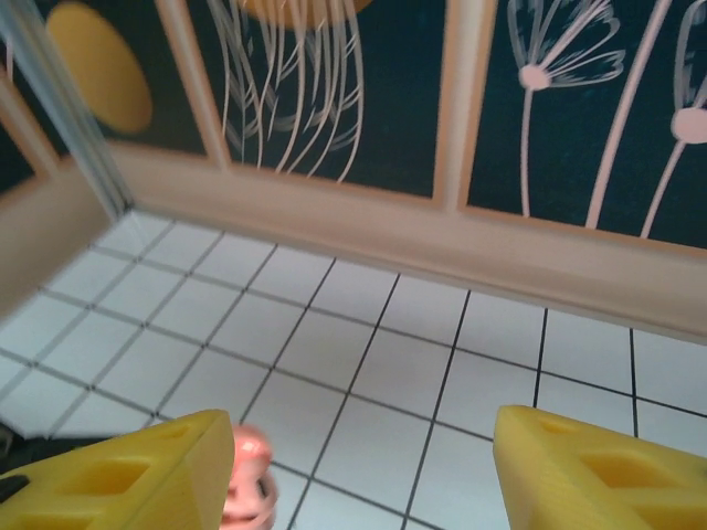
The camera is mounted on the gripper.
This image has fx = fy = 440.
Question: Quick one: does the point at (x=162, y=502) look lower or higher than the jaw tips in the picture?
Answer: Lower.

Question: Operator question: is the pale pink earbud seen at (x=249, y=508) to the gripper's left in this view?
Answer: Yes.

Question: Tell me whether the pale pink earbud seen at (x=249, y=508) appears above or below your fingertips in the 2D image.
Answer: Below.

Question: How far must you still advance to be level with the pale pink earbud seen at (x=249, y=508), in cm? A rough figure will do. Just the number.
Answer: 4

